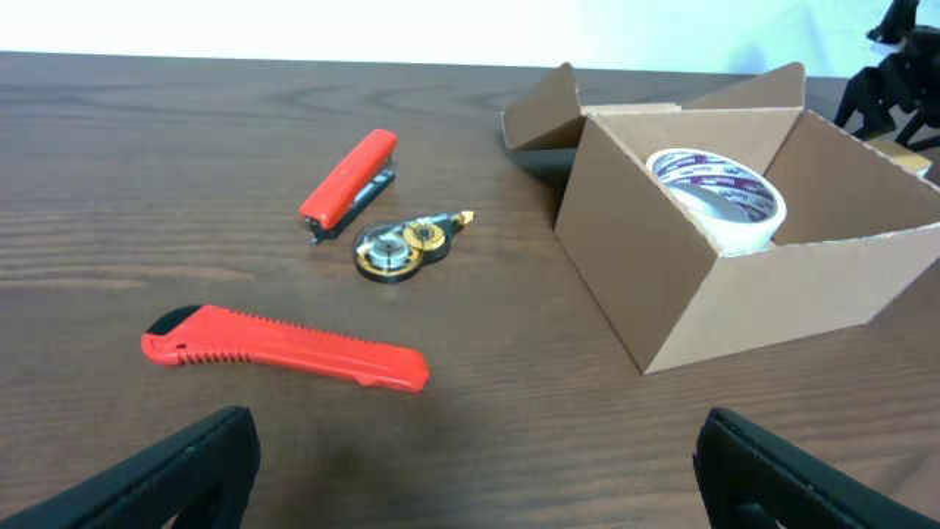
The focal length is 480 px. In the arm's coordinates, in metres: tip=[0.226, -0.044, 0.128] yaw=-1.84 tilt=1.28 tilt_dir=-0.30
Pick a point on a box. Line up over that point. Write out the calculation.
Box: at (699, 303)
Where the gripper would land: below the picture
Offset right in the picture ~ 0.124 m
Offset up in the picture ~ 0.117 m
Picture right, in the arm's axes = (cos(yaw), sin(yaw)) = (cos(-1.84), sin(-1.84)) = (-0.266, -0.964)
Picture up, in the arm's axes = (-sin(yaw), cos(yaw)) = (0.964, -0.266)
Move = offset right * picture right + offset up * picture up = 0.124 * (-0.266, -0.964) + 0.117 * (0.964, -0.266) = (0.080, -0.151) m
New position = tip + move = (0.226, -0.044) + (0.080, -0.151) = (0.306, -0.195) m
Distance to move = sqrt(0.080**2 + (-0.151)**2) = 0.171 m
Already lined up (within 0.02 m)? 0.171 >= 0.02, so no
